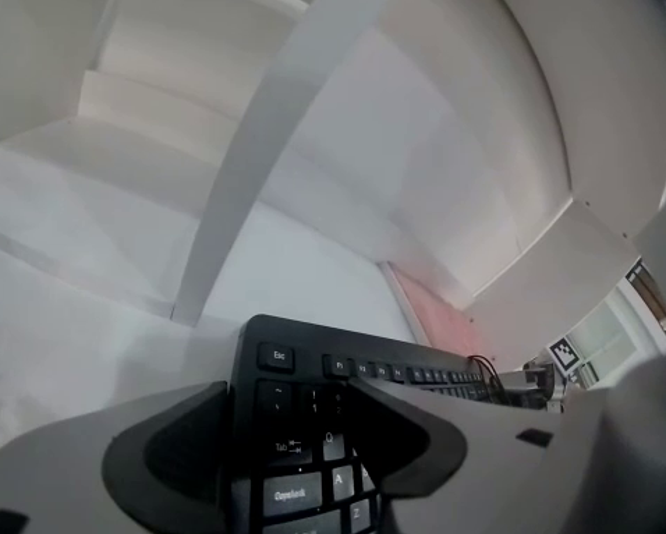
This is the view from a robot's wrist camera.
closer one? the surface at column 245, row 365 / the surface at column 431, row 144 the surface at column 245, row 365
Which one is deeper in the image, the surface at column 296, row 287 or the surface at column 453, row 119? the surface at column 453, row 119
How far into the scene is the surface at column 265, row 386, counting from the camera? approximately 88 mm
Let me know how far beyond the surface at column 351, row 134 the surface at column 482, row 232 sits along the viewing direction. approximately 187 mm
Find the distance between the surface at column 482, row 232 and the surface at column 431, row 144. approximately 267 mm
